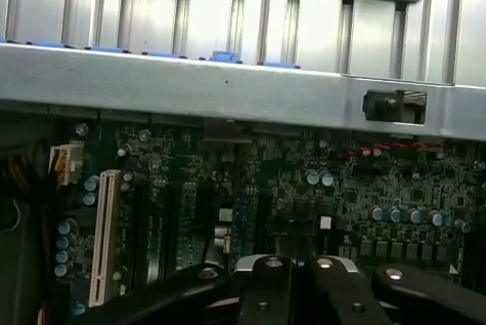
Question: What horizontal direction, left or right, takes the white slot connector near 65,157 to the motherboard near 159,192 in this picture?
Options: right | left
Answer: right

Question: Robot gripper fingers open to 1 cm: is the white slot connector too wide to fit between them?
Options: No | Yes
Answer: Yes

